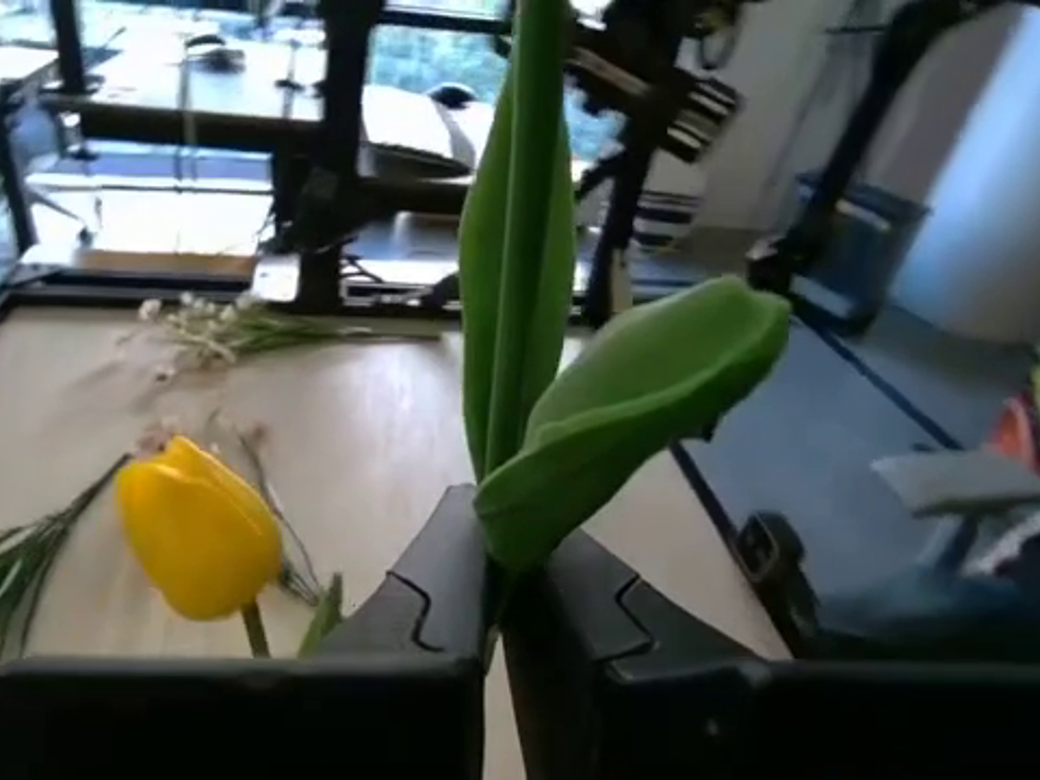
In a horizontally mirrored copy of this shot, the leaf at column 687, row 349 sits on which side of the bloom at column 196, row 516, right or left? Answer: Left
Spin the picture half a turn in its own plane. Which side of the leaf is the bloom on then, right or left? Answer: Right
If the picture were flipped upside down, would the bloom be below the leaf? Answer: No
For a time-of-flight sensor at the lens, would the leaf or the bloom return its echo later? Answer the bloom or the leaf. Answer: The bloom
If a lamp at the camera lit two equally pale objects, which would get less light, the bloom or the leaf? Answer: The bloom
